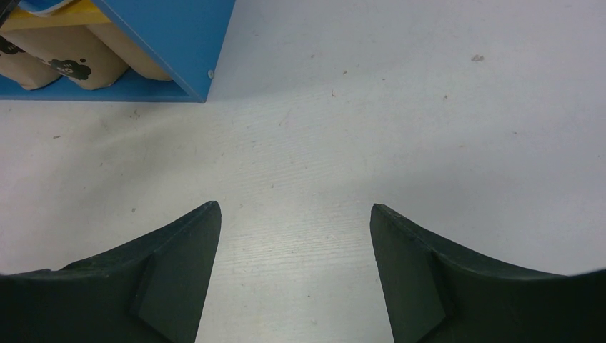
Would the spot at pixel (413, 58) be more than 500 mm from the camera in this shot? No.
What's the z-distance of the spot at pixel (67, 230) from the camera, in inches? About 14.3 in.
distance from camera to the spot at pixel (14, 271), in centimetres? About 36.2 cm.
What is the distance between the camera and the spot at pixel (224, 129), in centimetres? About 35.3 cm.
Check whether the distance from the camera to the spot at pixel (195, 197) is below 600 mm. Yes.
